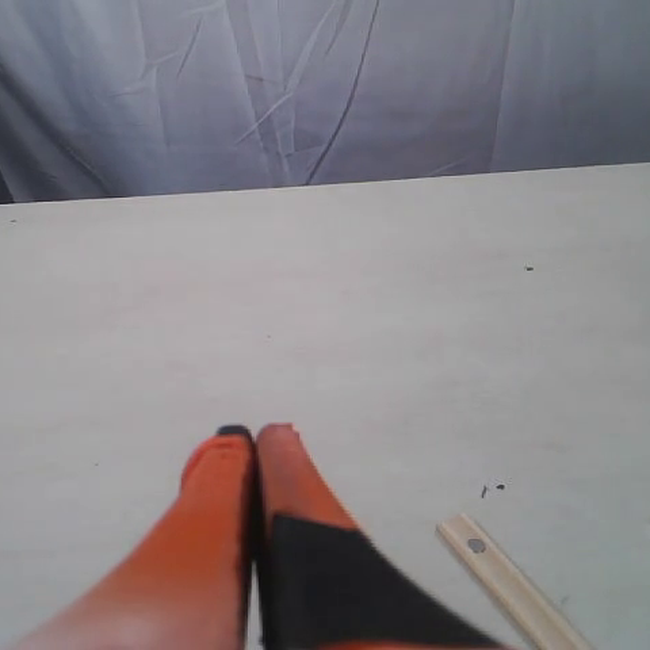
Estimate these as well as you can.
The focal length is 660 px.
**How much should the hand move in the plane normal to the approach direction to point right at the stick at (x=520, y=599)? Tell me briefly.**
About 11.6 centimetres to the right and 15.4 centimetres down.

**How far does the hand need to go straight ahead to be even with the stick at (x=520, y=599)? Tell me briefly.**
Still 12.7 centimetres.

